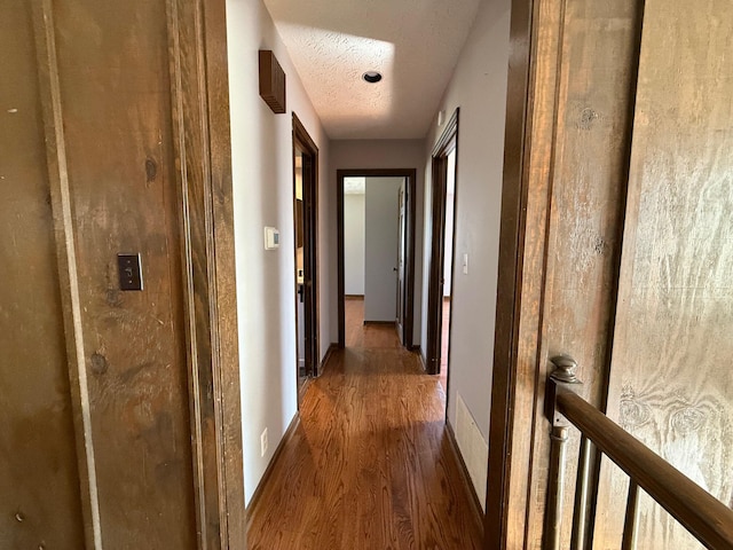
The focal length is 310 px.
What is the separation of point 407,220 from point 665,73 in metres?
2.99

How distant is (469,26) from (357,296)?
6281 millimetres

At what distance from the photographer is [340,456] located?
6.22 ft

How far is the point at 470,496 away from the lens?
1555 millimetres

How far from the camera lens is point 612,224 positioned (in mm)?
809

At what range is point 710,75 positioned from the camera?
2.52 ft

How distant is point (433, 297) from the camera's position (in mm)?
3016

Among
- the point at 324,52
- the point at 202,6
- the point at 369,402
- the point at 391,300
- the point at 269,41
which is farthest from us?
the point at 391,300

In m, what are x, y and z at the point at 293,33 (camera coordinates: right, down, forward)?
(-0.40, -1.34, 1.75)

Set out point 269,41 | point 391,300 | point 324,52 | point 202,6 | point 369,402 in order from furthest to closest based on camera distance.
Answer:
point 391,300 → point 369,402 → point 324,52 → point 269,41 → point 202,6

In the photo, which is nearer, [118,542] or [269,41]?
[118,542]

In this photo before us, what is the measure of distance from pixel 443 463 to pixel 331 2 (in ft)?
8.25

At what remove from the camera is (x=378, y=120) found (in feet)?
9.81

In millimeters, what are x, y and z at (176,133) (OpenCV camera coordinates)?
(-508, -379, 844)

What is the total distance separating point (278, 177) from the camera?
185cm

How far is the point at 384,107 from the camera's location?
2.68 m

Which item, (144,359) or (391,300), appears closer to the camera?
(144,359)

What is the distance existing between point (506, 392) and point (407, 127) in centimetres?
291

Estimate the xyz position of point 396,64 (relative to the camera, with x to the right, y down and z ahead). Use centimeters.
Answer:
(20, -135, 203)

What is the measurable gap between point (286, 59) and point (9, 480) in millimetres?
2260

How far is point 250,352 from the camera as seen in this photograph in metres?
1.44

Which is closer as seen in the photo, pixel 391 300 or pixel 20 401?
pixel 20 401

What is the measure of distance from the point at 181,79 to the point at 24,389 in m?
1.02
